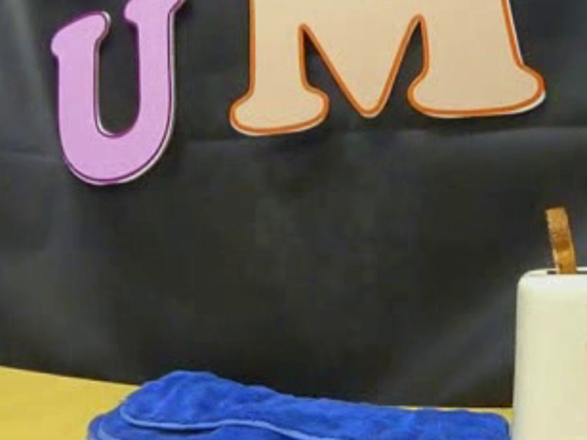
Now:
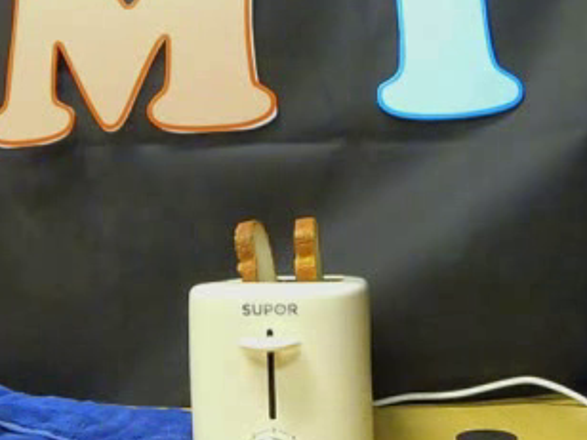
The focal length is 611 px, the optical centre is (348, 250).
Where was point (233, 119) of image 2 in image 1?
[501, 102]
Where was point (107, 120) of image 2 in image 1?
[365, 105]
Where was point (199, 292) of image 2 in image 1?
[528, 284]
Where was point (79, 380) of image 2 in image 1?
[335, 380]
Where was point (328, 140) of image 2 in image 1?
out of view
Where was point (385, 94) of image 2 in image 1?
out of view
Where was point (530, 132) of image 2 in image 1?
out of view
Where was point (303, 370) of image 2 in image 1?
out of view
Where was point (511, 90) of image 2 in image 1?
out of view
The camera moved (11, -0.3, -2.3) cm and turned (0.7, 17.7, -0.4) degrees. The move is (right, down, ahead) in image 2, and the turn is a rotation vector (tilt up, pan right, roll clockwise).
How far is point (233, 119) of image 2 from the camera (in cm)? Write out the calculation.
Same point in image 1: (501, 102)
Lens distortion: too large to triangulate
Depth by eye ≈ 73.9 cm
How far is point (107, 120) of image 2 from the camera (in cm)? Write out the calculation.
Same point in image 1: (365, 105)
Lens distortion: too large to triangulate
Depth by eye ≈ 72.8 cm
